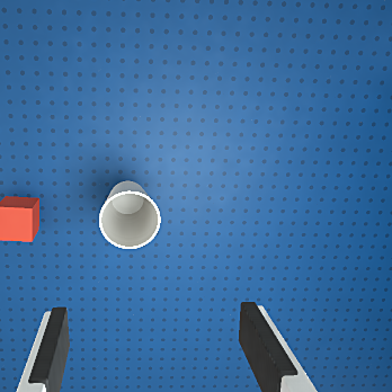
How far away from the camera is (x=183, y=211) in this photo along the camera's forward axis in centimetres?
56.2

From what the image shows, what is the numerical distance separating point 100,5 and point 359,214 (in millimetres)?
487

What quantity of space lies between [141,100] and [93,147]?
0.093 m

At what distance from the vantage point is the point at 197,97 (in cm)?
51.7

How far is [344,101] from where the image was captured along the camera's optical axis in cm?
56.3

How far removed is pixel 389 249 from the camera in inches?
25.65

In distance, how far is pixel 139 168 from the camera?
20.79 inches

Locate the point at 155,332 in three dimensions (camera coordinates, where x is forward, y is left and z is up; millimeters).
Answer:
(614, 71, -226)

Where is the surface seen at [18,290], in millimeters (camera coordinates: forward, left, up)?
(543, 278, -148)

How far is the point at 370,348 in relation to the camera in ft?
2.314

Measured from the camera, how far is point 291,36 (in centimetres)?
52.0

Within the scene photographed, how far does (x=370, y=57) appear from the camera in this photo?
1.813ft

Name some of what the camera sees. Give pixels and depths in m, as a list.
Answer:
- cup [128, 217]: 0.533 m
- block [17, 219]: 0.464 m
